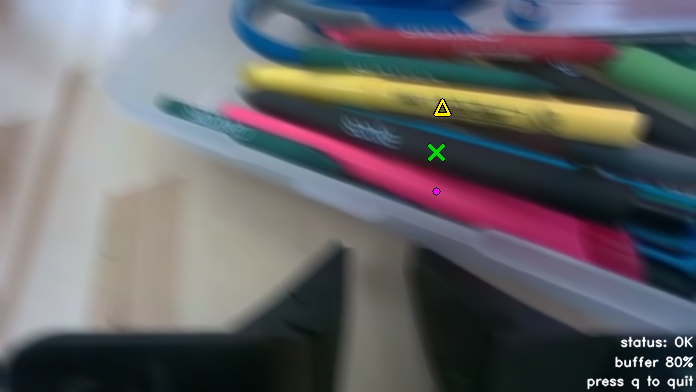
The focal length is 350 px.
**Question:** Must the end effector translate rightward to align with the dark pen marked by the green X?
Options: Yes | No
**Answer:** Yes

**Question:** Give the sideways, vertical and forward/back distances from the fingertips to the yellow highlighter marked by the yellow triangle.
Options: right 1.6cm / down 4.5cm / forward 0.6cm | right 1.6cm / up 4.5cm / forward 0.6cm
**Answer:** right 1.6cm / up 4.5cm / forward 0.6cm

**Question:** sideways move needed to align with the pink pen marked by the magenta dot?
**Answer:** right 1.3cm

